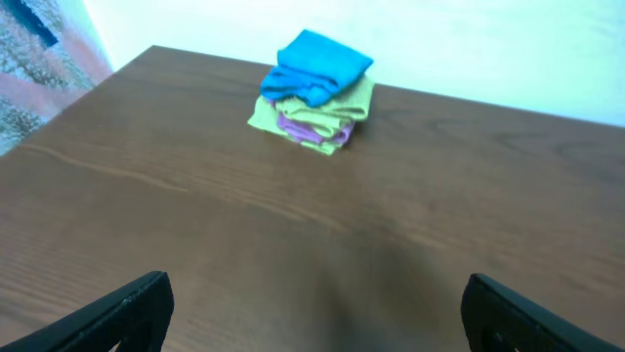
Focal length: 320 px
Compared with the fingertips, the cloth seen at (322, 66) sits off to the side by 1.1 cm right.
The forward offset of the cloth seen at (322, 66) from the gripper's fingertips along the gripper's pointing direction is 38.6 cm.
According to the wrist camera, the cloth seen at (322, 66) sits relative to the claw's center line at 1.5 cm up.
